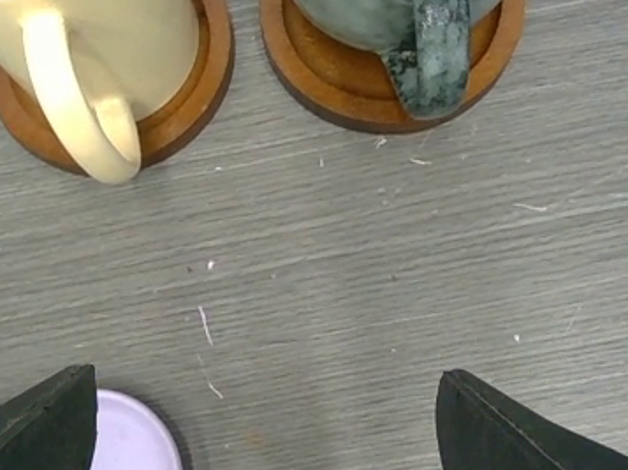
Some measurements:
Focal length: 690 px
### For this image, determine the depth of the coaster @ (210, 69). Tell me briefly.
Around 11.6 in.

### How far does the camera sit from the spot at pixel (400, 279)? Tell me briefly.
Depth: 10.9 in.

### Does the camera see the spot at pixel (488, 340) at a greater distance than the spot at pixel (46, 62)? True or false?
true

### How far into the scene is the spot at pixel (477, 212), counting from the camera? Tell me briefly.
The camera is 11.2 in from the spot at pixel (477, 212).

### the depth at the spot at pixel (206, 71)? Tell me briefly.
Somewhere near 11.6 in.

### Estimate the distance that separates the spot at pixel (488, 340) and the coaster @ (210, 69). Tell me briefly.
Straight line: 6.2 in.

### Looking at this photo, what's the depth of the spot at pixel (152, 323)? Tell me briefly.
About 10.9 in.

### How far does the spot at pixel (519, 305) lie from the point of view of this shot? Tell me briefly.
Estimated at 10.7 in.

